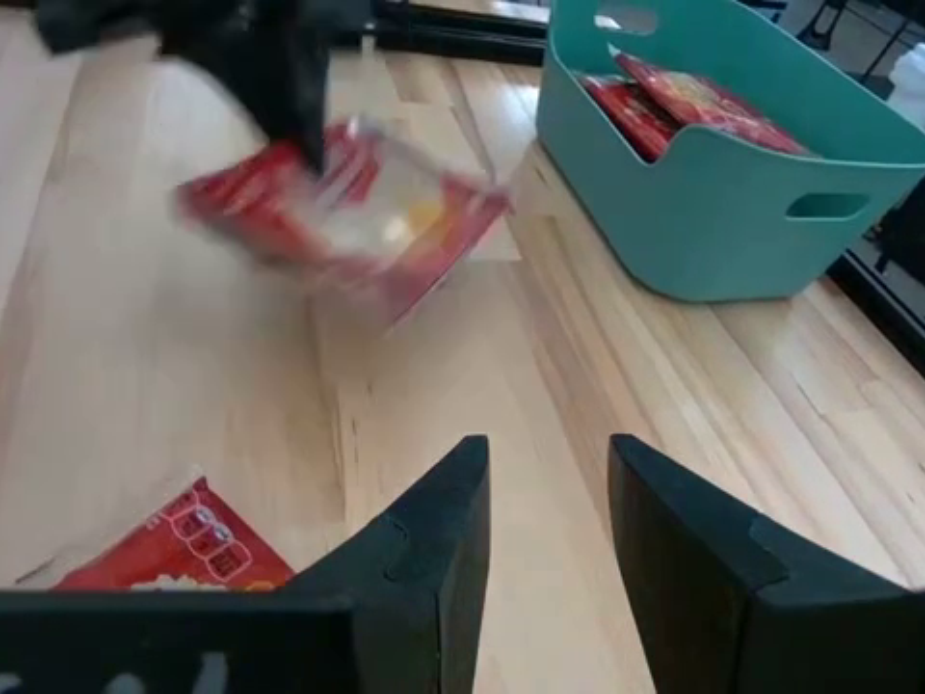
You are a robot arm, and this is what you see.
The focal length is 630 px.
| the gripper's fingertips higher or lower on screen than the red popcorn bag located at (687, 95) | lower |
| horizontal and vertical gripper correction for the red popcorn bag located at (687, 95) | right 12.0 cm; up 7.0 cm |
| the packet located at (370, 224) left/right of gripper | left |
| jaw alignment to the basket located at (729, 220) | right 12.1 cm; up 0.0 cm |
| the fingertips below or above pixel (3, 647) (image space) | above |
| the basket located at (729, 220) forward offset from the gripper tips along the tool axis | 26.2 cm |
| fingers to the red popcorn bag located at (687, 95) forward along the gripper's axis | 37.1 cm |
